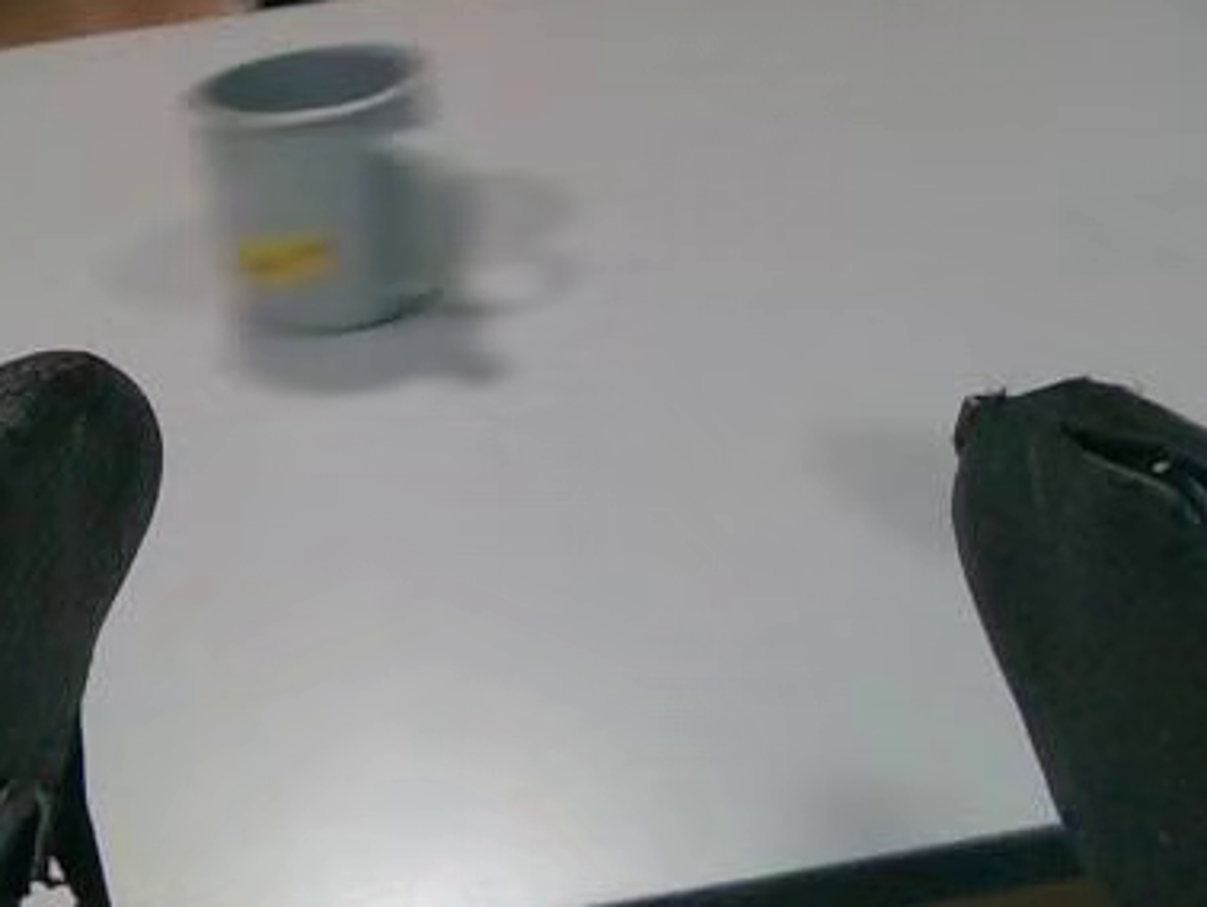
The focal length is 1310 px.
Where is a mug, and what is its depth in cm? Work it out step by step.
Pixel: (320, 215)
Endpoints: (219, 193), (413, 184)
Size in the image = sqrt((413 - 219)^2 + (193 - 184)^2) = 194 px
Actual size: about 6.2 cm
Distance = focal length * actual size / size in the image = 1310 * 6.2 / 194 = 41.9 cm
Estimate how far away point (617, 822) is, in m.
0.253
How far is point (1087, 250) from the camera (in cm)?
43.2
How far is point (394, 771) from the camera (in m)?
0.272
